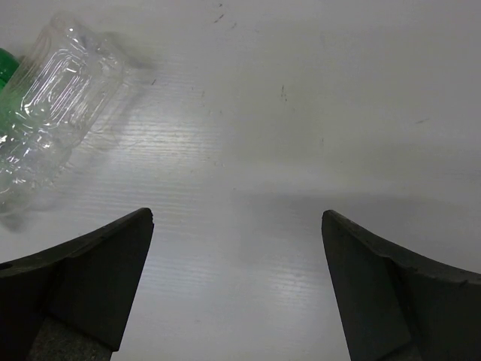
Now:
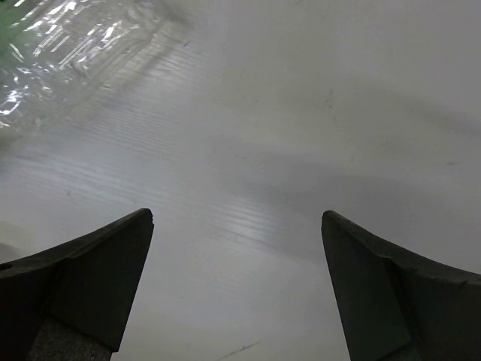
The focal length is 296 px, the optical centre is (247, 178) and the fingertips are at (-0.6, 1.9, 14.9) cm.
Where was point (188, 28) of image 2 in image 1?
[152, 69]
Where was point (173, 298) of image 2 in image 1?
[190, 323]
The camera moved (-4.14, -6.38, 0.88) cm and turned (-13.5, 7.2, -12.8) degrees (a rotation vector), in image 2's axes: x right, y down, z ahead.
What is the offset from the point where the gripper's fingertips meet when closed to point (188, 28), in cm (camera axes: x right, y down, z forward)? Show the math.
Match in image 1: (152, 69)
Lens distortion: small
With the camera's turn undone = (152, 69) rotated by (13.5, -7.2, 12.8) degrees = (133, -55)
Disparity in y = -55 − 28 = -83 px
Pixels from centre = -55 − 178 = -233 px
Depth = (focal length × move down − pixels from centre × move ahead) ÷ disparity = (296 × (-6.38) − (-233) × 0.88) ÷ (-83) = (-1888.48 − (-205.04)) ÷ (-83) = -1683.44 ÷ (-83) = 20.3 cm
Right of the camera = (x − centre x) × depth ÷ focal length = (188 − 247) × 20.3 ÷ 296 = -4.0 cm
Down from the camera = (y − centre y) × depth ÷ focal length = (28 − 178) × 20.3 ÷ 296 = -10.3 cm
Offset = (right, down, depth) − fingertips = (-4.0, -10.3, 20.3) − (-0.6, 1.9, 14.9) = (-3.4, -12.2, 5.4) cm
Would closing now pinch that exact spot? no
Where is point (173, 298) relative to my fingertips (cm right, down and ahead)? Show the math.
Match in image 1: (190, 323)
Lens distortion: small
With the camera's turn undone = (190, 323) rotated by (13.5, -7.2, 12.8) degrees = (134, 229)
Disparity in y = 229 − 298 = -69 px
Pixels from centre = 229 − 178 = 51 px
Depth = (focal length × move down − pixels from centre × move ahead) ÷ disparity = (296 × (-6.38) − 51 × 0.88) ÷ (-69) = (-1888.48 − 44.88) ÷ (-69) = -1933.36 ÷ (-69) = 28.0 cm
Right of the camera = (x − centre x) × depth ÷ focal length = (173 − 247) × 28.0 ÷ 296 = -7.0 cm
Down from the camera = (y − centre y) × depth ÷ focal length = (298 − 178) × 28.0 ÷ 296 = 11.4 cm
Offset = (right, down, depth) − fingertips = (-7.0, 11.4, 28.0) − (-0.6, 1.9, 14.9) = (-6.4, 9.5, 13.1) cm
Would closing now pinch that exact spot? no
